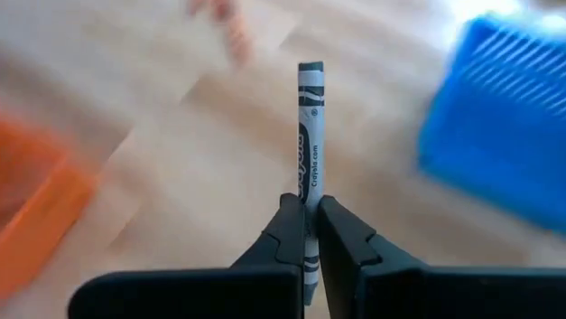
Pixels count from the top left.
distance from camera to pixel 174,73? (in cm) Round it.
About 27 cm from the camera.
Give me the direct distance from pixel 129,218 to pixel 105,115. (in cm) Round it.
Around 10 cm, point to point.
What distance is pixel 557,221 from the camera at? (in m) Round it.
It's about 0.18 m away.
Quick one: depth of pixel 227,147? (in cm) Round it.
About 24 cm.
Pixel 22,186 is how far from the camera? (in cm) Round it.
I'd estimate 24 cm.
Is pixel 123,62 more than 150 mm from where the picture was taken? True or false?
True
